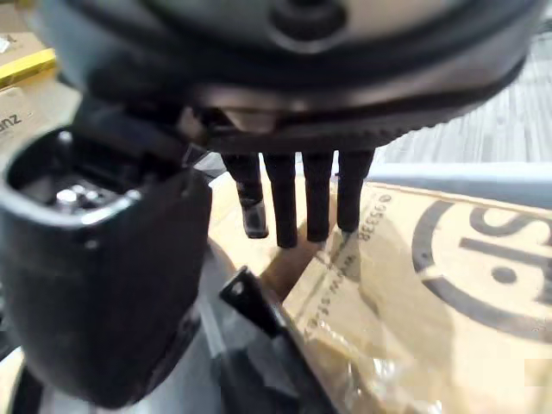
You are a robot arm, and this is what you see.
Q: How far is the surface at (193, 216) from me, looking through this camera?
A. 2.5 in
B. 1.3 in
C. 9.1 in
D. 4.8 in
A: A
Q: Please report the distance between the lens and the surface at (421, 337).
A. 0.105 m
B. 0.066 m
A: A
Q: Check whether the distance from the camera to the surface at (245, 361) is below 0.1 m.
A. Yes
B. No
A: A
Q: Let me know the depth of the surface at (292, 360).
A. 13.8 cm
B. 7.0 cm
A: B
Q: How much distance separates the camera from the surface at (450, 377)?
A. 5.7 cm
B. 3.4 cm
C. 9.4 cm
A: C
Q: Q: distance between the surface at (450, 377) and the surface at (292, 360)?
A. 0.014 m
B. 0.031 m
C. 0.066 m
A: C
